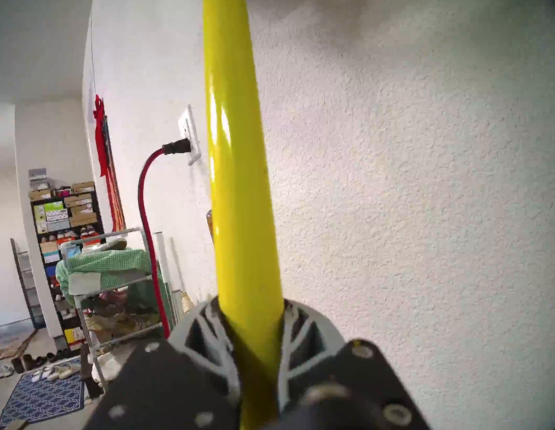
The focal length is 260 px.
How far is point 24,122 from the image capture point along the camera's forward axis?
252.2 cm

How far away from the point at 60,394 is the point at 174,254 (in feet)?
6.752

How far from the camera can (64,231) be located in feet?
8.193

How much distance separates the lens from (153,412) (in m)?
0.050

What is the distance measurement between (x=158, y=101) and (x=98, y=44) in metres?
1.486

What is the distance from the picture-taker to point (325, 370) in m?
0.068

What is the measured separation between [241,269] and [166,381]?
0.148 feet

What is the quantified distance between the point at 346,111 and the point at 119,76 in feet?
3.915

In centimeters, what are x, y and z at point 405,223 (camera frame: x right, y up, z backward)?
(11.9, -0.7, -23.6)

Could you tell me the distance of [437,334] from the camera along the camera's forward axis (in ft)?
0.733

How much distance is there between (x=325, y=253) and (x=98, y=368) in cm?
86.7

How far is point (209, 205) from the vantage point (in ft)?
1.723

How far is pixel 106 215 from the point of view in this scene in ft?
7.346

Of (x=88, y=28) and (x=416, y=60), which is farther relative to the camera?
(x=88, y=28)

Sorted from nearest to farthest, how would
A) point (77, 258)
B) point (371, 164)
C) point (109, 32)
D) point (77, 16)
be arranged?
point (371, 164), point (77, 258), point (109, 32), point (77, 16)

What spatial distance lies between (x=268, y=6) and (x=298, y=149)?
198 mm

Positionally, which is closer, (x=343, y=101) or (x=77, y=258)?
(x=343, y=101)

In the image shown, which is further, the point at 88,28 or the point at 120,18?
the point at 88,28

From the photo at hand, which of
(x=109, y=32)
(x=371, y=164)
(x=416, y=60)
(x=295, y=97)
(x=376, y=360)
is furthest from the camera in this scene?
(x=109, y=32)

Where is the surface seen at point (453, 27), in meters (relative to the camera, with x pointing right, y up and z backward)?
(0.141, 0.148, -0.173)

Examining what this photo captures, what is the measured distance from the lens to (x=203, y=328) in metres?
0.087

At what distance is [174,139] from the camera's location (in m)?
0.616

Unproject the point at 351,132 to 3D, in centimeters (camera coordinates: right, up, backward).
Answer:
(7.6, 8.4, -26.2)
